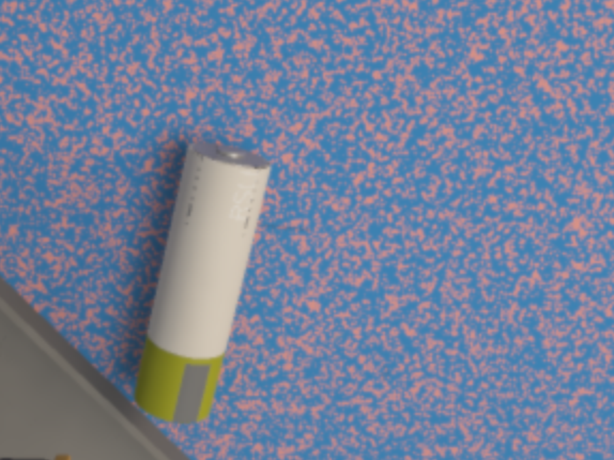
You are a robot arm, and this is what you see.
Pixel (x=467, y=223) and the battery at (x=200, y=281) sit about 0.074 meters from each other.
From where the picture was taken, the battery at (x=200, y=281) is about 0.226 meters away.
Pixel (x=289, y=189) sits 0.243 meters from the camera.
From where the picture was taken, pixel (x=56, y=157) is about 0.233 meters away.
